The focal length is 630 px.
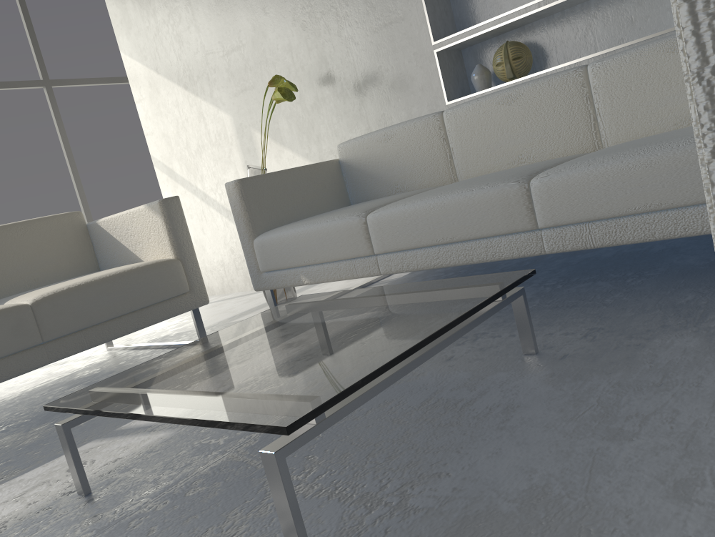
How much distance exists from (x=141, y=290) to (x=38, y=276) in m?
0.63

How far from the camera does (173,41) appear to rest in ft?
12.0

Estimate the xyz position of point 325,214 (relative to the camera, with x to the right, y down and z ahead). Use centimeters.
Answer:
(-12, -20, 236)

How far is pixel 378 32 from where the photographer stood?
2801 millimetres

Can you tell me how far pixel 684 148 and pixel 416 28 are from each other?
5.07 ft

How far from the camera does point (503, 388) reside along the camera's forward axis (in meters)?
1.26

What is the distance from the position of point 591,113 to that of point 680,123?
10.8 inches

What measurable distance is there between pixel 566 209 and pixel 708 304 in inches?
15.5

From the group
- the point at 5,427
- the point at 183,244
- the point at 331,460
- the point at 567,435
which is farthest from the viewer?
the point at 183,244

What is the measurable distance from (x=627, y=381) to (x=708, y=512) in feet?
1.40

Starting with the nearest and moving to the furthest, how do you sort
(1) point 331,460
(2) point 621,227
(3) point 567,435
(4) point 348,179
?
(3) point 567,435 → (1) point 331,460 → (2) point 621,227 → (4) point 348,179

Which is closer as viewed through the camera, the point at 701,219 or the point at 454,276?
the point at 701,219

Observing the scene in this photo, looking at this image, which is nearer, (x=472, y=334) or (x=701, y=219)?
(x=701, y=219)

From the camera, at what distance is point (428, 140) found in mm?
2510

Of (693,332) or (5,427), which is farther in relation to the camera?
(5,427)

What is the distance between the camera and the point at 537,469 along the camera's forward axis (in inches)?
36.2

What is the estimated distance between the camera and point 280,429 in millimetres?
806

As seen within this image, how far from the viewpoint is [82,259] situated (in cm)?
274

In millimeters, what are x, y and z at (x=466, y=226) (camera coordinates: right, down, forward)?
(309, -120, 1807)

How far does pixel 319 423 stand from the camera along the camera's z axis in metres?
0.89

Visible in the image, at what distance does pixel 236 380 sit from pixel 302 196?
1624 mm

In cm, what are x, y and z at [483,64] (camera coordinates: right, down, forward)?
(55, -89, 277)

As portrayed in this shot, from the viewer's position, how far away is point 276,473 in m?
0.83
